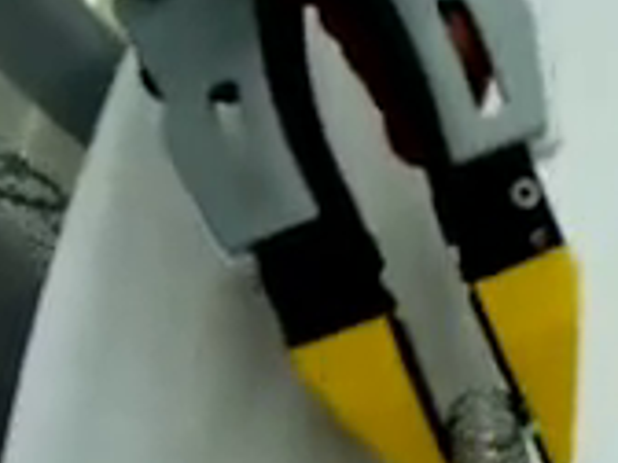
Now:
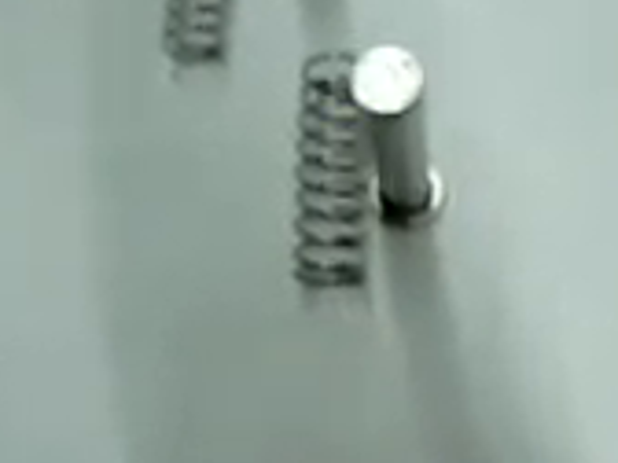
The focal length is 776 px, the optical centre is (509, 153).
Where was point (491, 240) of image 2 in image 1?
out of view
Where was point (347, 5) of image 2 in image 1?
out of view
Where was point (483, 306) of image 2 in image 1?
out of view
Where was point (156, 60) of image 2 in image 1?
out of view
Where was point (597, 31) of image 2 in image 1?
out of view
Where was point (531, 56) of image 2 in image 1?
out of view
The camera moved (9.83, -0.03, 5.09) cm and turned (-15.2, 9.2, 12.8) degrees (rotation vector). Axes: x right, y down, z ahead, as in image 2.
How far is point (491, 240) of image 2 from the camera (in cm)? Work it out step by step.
In image 1: out of view, so can't triangulate
Depth ≈ 17.4 cm
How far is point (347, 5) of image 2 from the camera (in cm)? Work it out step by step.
In image 1: out of view, so can't triangulate
Depth ≈ 19.4 cm
